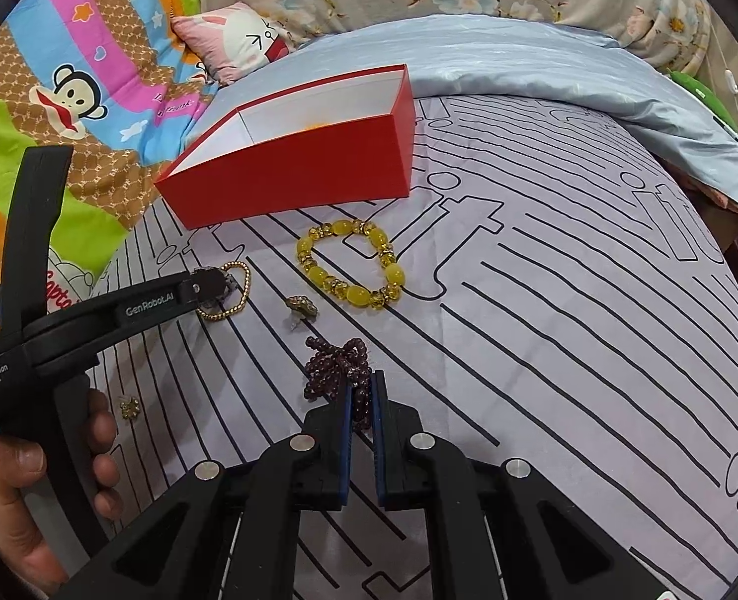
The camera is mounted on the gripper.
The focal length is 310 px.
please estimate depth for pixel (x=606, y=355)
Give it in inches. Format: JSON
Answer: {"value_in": 5}
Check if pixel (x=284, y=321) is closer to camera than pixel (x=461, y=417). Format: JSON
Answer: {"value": false}
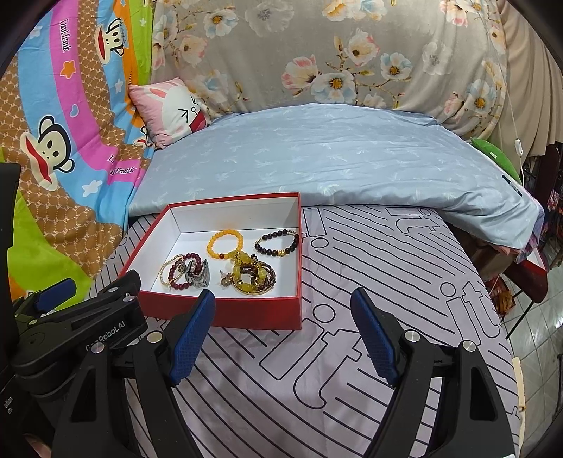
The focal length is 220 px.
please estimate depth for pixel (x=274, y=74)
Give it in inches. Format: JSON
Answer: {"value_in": 33}
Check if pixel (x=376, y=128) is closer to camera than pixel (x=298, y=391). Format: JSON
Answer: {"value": false}
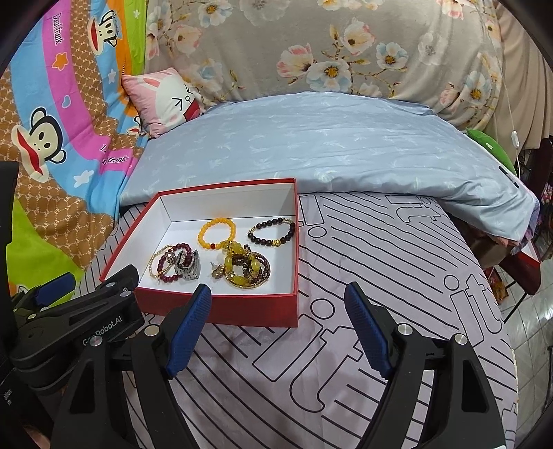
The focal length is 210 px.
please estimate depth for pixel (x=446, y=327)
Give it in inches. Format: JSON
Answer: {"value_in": 6}
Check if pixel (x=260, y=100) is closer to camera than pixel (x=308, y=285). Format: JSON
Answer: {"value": false}
